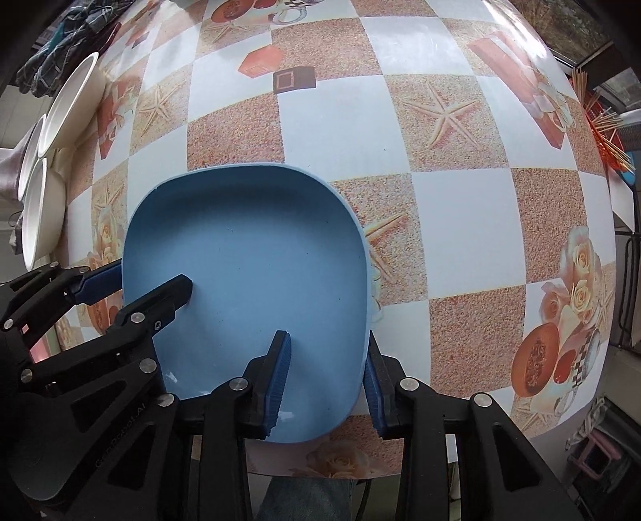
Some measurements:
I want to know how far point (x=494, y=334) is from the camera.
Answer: It's 0.124m away.
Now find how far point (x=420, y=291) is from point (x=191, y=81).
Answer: Estimated: 0.219m.
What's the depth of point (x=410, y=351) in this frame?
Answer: It's about 0.133m away.
